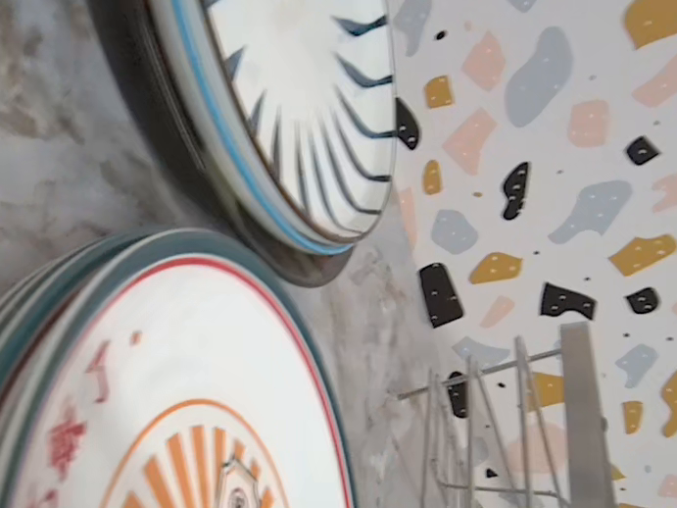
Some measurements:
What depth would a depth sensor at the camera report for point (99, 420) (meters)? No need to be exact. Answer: 0.13 m
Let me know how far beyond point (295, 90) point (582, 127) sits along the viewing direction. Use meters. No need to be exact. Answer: 0.26 m
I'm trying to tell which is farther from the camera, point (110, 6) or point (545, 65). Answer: Point (545, 65)
